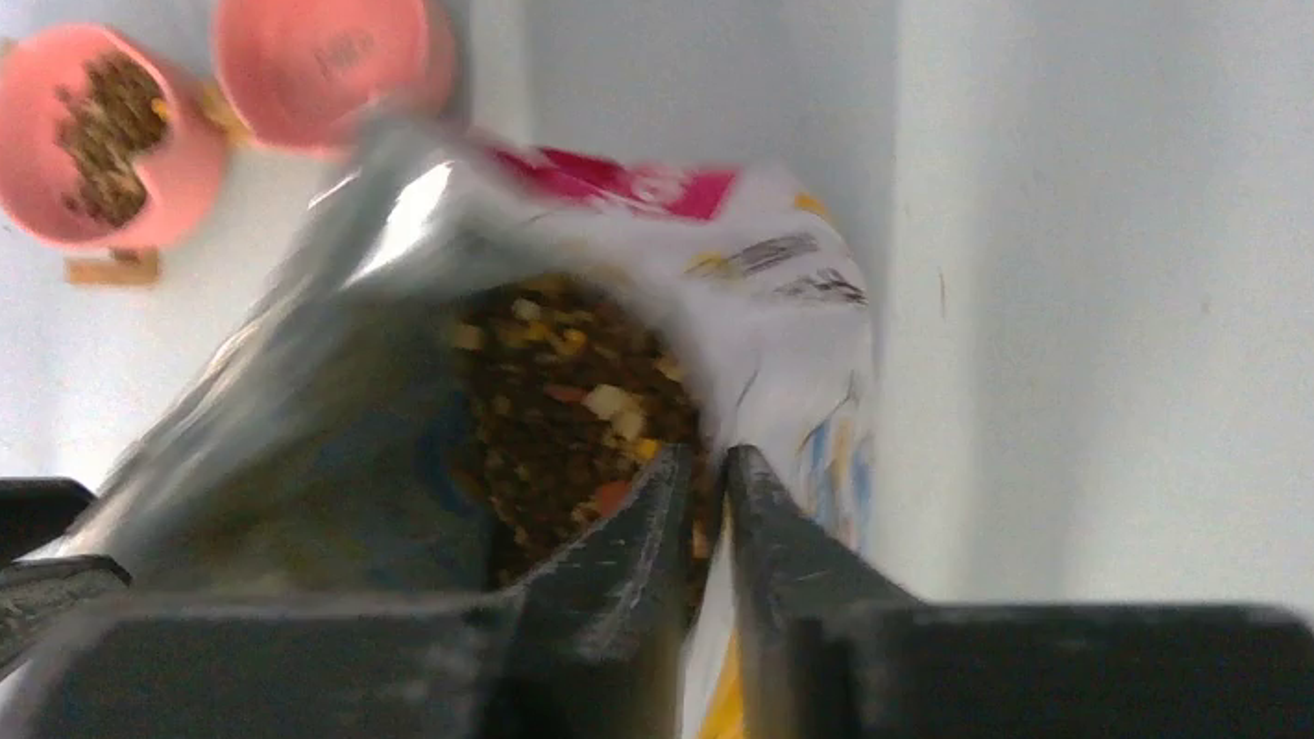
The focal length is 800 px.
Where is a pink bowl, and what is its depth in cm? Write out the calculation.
Location: (28, 169)
Opposite edges: (102, 26), (102, 246)
Apparent size = 246 - 26 = 220 px
Actual size ≈ 12.6 cm
Depth = focal length × actual size / apparent size = 800 × 12.6 / 220 = 45.8 cm
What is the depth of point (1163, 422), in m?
0.436
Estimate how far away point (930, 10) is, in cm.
44.3
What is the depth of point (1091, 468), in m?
0.442
